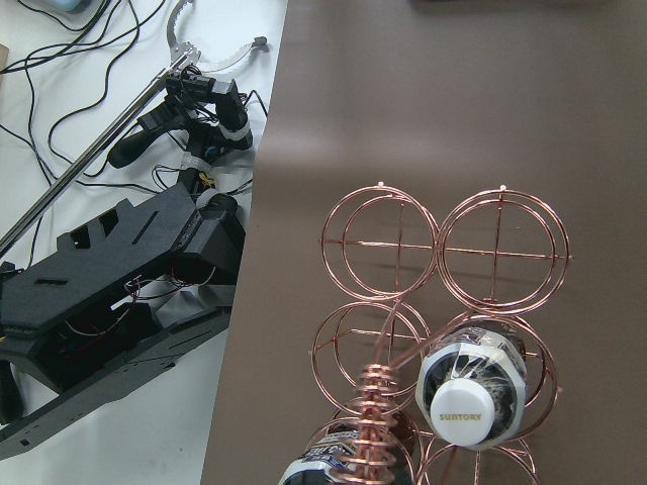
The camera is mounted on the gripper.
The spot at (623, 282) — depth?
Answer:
Approximately 0.429 meters.
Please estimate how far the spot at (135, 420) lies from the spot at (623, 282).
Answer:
Approximately 0.626 meters.
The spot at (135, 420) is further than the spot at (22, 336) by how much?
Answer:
Approximately 0.171 meters.
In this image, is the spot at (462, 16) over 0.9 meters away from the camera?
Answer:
No.
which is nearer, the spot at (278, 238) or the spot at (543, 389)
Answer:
The spot at (543, 389).
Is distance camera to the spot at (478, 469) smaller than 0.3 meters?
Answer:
No.
